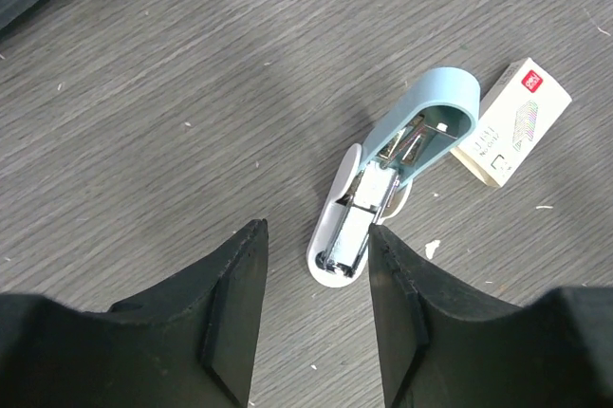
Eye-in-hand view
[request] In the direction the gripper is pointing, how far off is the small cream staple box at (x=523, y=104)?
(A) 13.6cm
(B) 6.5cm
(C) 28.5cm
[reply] (B)
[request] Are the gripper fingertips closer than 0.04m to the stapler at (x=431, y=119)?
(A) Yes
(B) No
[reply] (B)
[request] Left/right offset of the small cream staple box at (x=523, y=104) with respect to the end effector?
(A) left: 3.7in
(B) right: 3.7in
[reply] (B)
